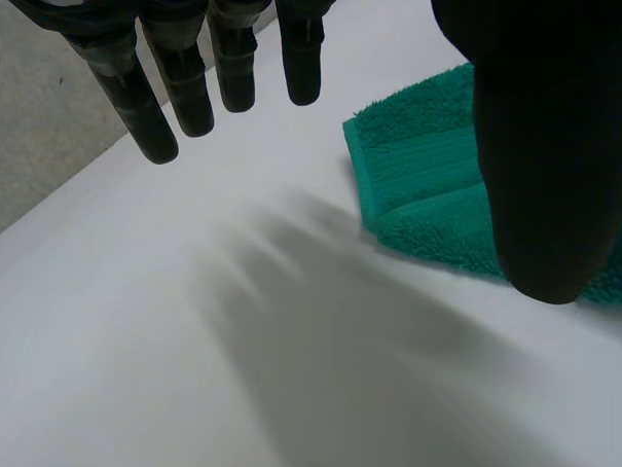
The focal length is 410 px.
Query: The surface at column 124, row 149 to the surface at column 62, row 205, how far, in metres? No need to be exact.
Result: 0.10 metres
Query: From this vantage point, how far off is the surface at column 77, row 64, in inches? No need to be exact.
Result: 21 inches
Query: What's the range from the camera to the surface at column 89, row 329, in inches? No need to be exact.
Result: 10 inches
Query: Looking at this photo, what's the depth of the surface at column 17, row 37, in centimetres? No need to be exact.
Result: 49 centimetres
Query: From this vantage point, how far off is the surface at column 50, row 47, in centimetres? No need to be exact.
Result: 51 centimetres
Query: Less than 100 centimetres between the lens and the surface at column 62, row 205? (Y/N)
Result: Y
